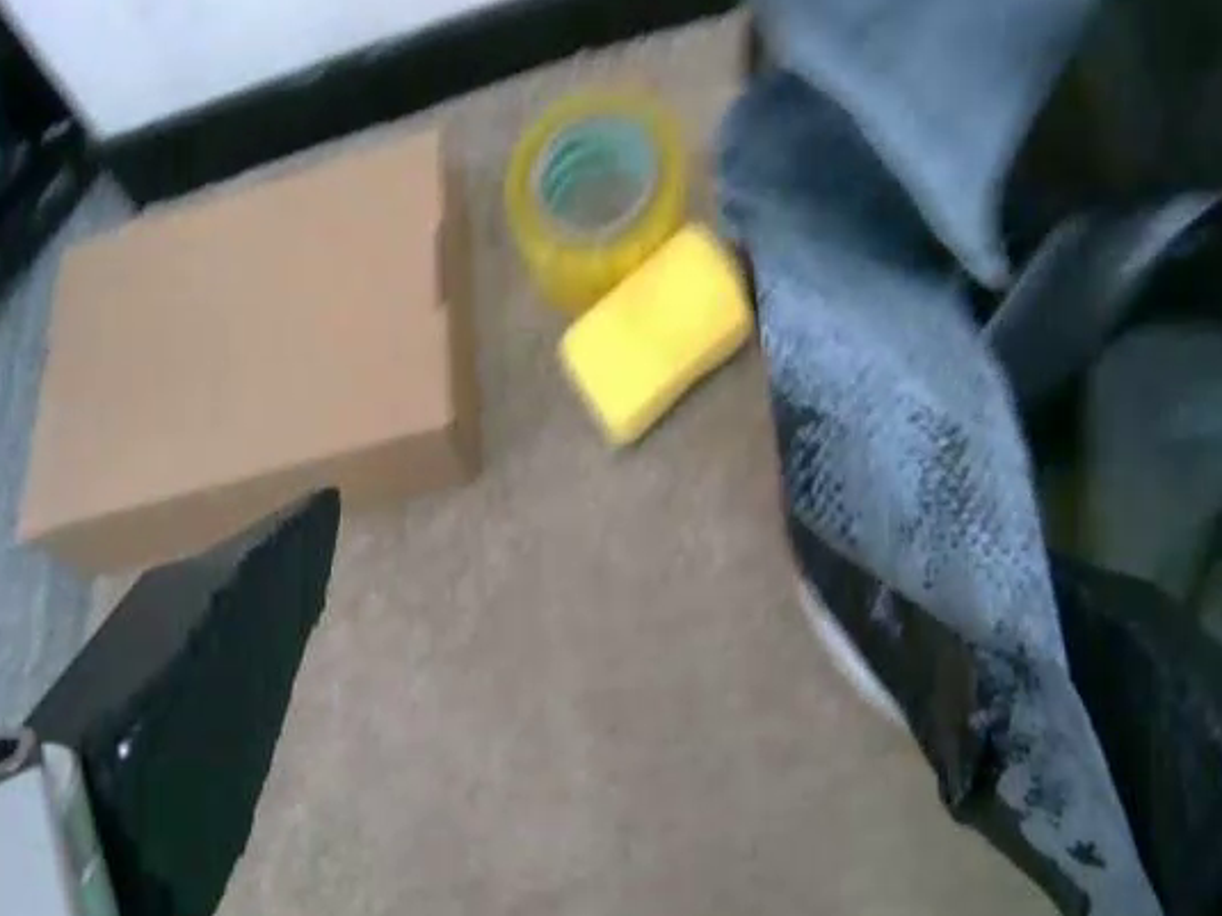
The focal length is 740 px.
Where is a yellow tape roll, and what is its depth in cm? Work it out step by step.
Position in the image: (599, 167)
Edge pixels: (537, 121), (649, 254)
Size in pixels = sqrt((649 - 537)^2 + (254 - 121)^2) = 174 px
Physical size: about 11.3 cm
Depth = focal length * physical size / size in pixels = 740 * 11.3 / 174 = 48.1 cm
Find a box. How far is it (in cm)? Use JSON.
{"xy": [263, 341], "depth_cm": 47.4}
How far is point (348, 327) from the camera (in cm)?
46.3
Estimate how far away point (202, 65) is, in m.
0.54
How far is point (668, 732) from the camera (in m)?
0.40
